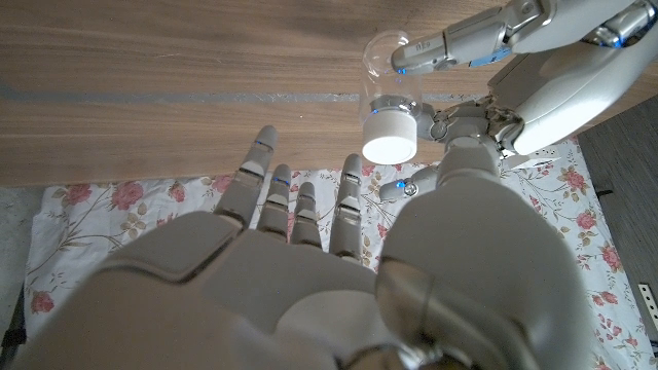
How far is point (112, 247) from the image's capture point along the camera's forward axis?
47.5 cm

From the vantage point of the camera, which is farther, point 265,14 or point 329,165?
point 329,165

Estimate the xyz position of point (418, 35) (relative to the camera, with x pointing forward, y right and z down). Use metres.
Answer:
(0.305, 0.114, -0.194)

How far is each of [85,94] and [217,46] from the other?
190mm

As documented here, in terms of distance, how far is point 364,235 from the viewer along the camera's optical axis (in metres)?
0.608

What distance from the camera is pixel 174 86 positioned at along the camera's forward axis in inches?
12.21

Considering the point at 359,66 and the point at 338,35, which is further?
the point at 359,66

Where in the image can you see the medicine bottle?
(390, 137)

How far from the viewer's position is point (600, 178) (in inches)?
59.98

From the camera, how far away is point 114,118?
1.120ft

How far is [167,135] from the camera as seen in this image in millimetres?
395

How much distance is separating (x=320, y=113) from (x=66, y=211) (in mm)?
557

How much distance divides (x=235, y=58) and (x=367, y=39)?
0.169 metres

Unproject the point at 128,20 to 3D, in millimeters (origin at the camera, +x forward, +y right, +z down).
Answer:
(231, -207, -161)

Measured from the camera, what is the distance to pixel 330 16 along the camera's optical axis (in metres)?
0.262

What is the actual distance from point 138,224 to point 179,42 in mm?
411

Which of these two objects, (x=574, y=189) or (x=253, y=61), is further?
(x=574, y=189)

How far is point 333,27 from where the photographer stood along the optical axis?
27.4 cm
